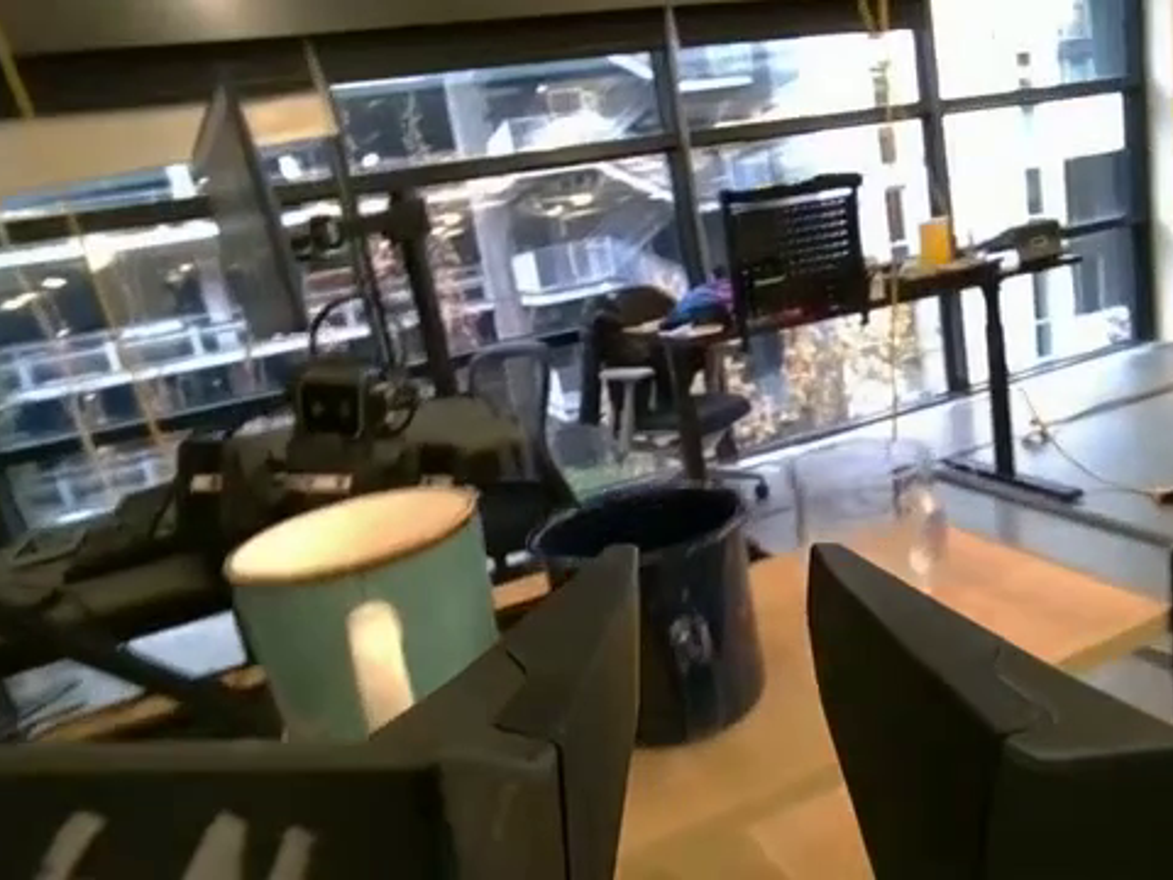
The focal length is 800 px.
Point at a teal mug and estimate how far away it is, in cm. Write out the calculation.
Location: (362, 583)
Endpoints: (250, 650), (487, 581)
Span in the image = √((487 − 250)² + (650 − 581)²) = 247 px
Real span ≈ 8.6 cm
Distance from the camera = focal length × real span / span in the image = 800 × 8.6 / 247 = 27.9 cm
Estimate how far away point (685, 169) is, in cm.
420.6
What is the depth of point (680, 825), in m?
0.288
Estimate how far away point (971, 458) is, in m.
3.815
